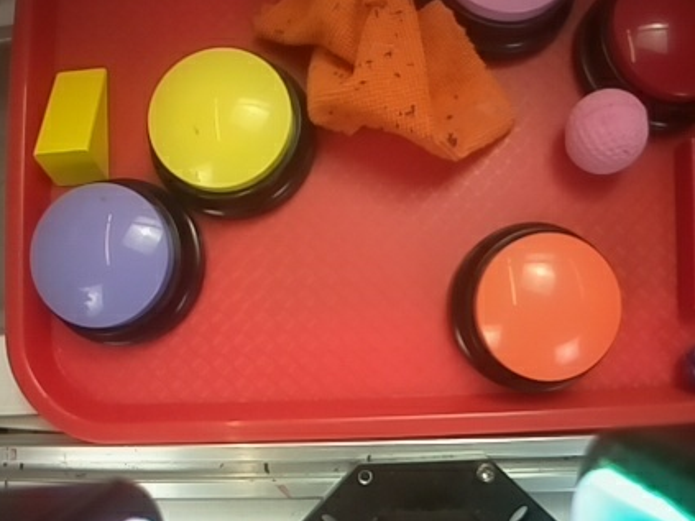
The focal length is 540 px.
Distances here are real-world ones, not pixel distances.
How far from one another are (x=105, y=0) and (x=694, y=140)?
33.5 centimetres

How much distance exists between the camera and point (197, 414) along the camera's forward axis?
0.28 metres

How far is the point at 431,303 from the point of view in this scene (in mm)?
285

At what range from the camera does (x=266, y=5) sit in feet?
0.99

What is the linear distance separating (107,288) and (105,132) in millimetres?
94

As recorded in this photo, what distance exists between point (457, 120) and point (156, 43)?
173mm

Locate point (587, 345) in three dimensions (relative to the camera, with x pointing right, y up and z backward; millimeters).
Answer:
(114, -40, -248)

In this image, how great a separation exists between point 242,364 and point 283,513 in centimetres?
8.1

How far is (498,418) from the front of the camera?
10.28 inches

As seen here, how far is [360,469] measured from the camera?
0.840ft

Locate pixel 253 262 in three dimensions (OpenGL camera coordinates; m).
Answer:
(-0.050, -0.001, -0.292)

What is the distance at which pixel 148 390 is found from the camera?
285 millimetres

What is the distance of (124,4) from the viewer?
0.32 m

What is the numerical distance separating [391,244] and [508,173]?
0.244ft

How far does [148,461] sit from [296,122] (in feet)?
0.63

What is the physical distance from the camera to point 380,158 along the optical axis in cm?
29.8

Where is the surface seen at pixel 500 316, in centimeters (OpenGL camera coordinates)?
(7.2, -2.6, -25.2)

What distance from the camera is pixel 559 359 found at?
24.8 centimetres
